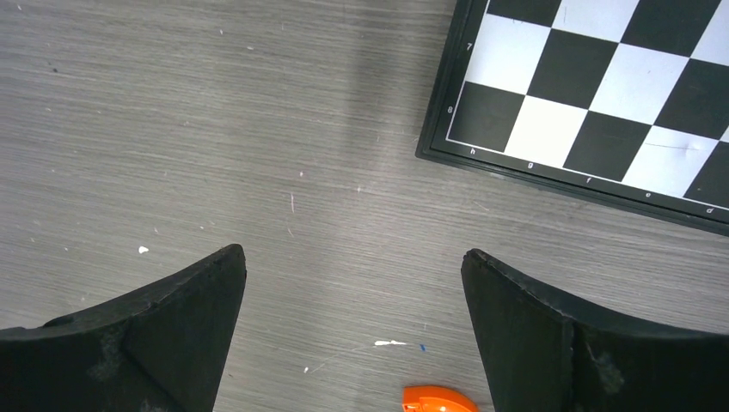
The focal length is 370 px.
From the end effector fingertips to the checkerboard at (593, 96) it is 0.16 m.
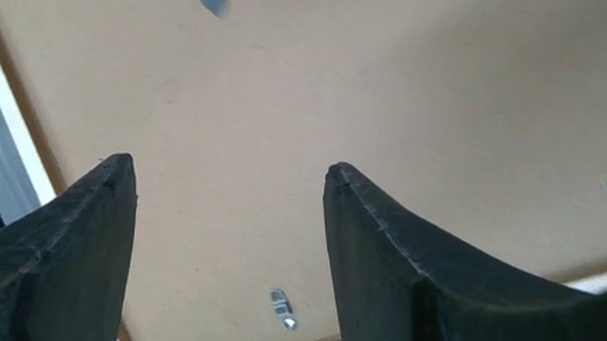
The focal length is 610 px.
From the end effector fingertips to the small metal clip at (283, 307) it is 0.20 m.
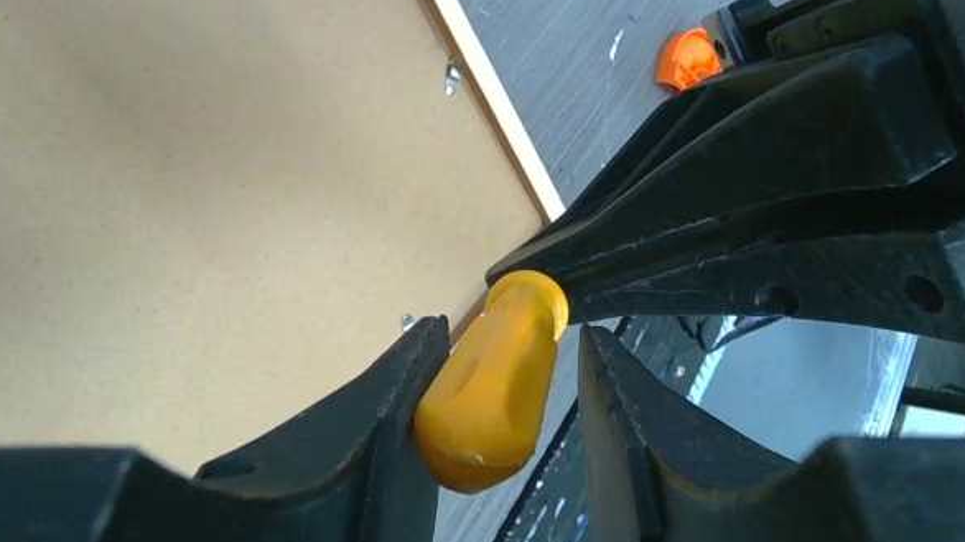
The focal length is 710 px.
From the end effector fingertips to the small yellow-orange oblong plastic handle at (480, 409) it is 0.04 m.
